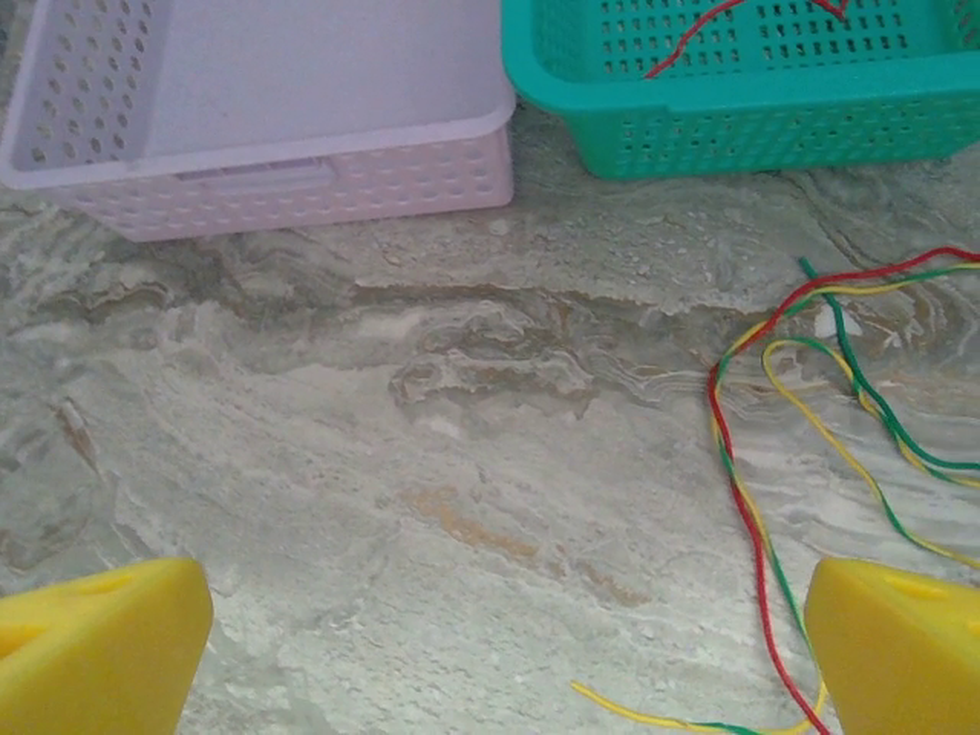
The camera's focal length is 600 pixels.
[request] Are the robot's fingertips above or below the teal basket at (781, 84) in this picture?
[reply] below
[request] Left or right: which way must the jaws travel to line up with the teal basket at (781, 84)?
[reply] right
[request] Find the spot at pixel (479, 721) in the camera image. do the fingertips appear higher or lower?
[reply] higher
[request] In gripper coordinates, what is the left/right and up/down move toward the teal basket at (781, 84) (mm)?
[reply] right by 101 millimeters / up by 71 millimeters
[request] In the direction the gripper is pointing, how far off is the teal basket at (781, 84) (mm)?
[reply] ~173 millimeters
